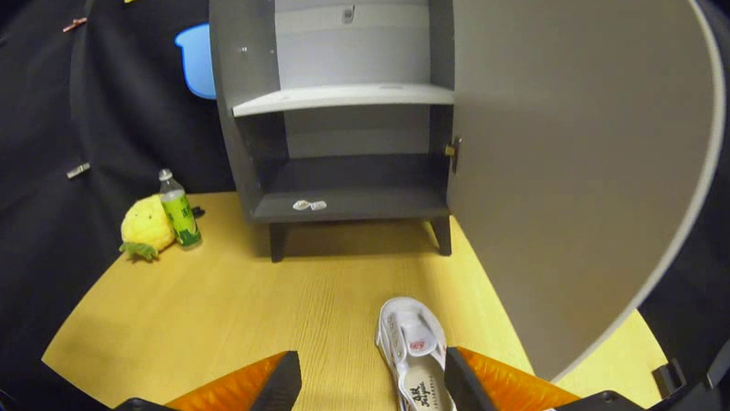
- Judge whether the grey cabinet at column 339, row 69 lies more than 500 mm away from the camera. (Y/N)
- Y
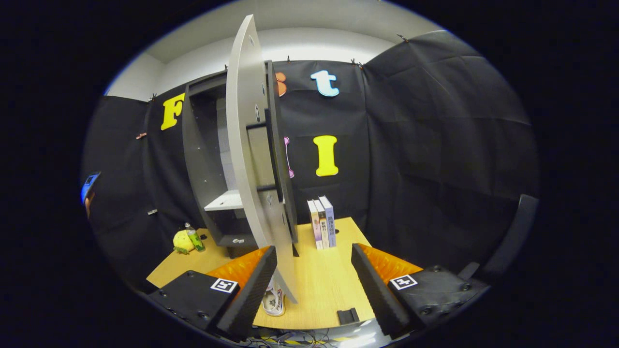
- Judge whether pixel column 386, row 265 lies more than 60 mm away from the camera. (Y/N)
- Y
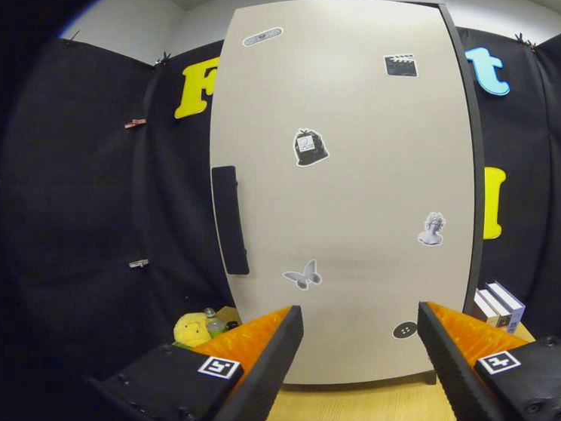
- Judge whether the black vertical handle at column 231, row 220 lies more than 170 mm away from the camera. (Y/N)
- Y
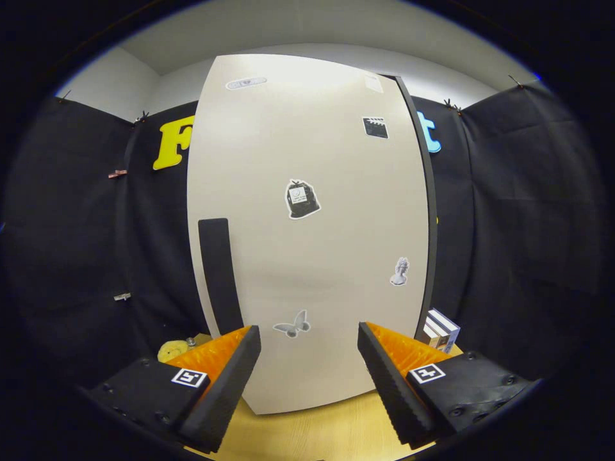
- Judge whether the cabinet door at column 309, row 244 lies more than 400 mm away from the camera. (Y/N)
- N
